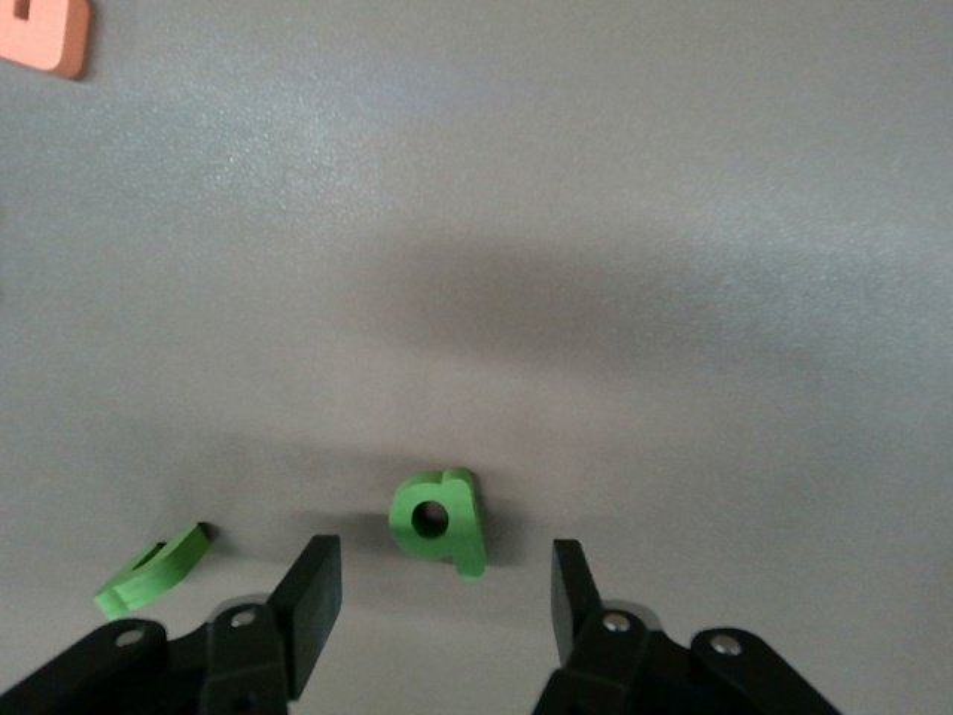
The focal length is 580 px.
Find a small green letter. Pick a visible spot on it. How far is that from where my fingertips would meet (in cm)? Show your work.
Where the fingertips would meet: at (444, 582), depth ≈ 16.4 cm
Small green letter: at (451, 535), depth ≈ 16.2 cm
Ahead = object depth - fingertip depth = 16.2 - 16.4 = -0.2 cm
Right of the fingertips ≈ 0.2 cm
Down from the fingertips ≈ -1.4 cm
Total distance = sqrt(ahead^2 + right^2 + down^2) = sqrt((-0.2)^2 + 0.2^2 + (-1.4)^2) = 1.4 cm
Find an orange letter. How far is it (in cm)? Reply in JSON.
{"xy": [45, 33], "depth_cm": 13.2}
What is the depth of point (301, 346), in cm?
15.7
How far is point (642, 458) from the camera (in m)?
0.167
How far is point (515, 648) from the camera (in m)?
0.181
